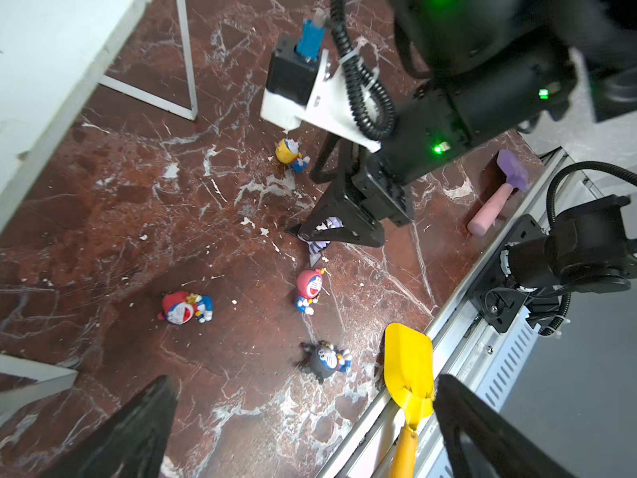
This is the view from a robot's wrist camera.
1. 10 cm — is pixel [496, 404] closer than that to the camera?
no
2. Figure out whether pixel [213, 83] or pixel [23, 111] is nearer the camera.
pixel [23, 111]
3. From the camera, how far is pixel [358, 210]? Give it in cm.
20.7 cm
